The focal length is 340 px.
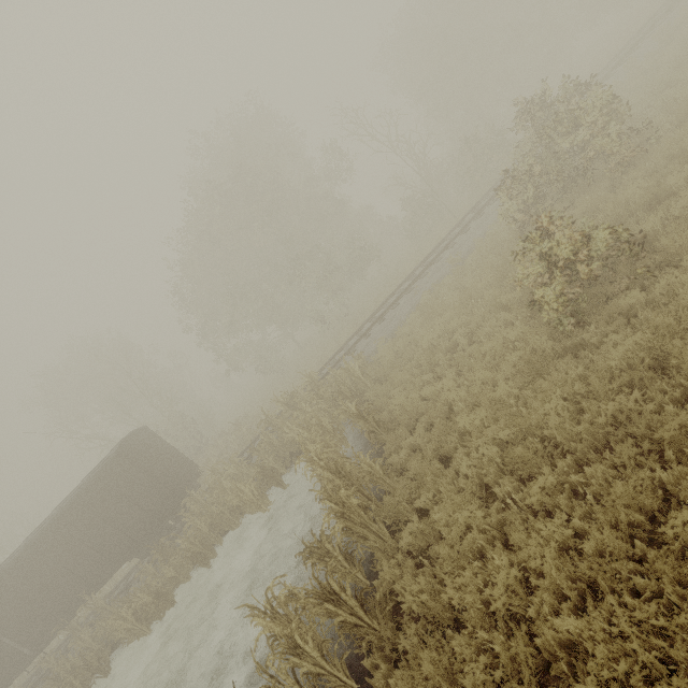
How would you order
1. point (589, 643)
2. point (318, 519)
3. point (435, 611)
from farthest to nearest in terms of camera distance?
point (318, 519) > point (435, 611) > point (589, 643)

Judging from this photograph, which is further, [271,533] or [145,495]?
[145,495]

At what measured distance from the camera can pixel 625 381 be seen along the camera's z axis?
202 inches

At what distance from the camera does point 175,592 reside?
13984mm

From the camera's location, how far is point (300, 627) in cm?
618

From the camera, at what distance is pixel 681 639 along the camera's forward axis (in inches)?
123

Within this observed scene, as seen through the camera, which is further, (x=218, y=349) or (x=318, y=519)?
(x=218, y=349)

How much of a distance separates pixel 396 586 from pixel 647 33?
92.6 ft

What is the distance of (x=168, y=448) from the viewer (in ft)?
59.5

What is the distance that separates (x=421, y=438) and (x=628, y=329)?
4.54 m

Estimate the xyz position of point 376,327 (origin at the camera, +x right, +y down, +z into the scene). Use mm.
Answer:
(1599, -813, 16781)

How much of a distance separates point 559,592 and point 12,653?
22892mm

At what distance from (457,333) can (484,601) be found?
7052 mm

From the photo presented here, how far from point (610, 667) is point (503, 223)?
14464mm

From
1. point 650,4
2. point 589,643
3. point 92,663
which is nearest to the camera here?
point 589,643

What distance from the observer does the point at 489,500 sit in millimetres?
5898

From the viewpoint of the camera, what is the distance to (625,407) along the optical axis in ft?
15.5

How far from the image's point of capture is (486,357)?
27.5 feet

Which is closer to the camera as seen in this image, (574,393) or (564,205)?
(574,393)

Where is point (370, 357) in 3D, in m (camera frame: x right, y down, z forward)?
(1.16, 0.59, 15.15)

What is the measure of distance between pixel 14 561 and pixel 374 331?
18337 millimetres
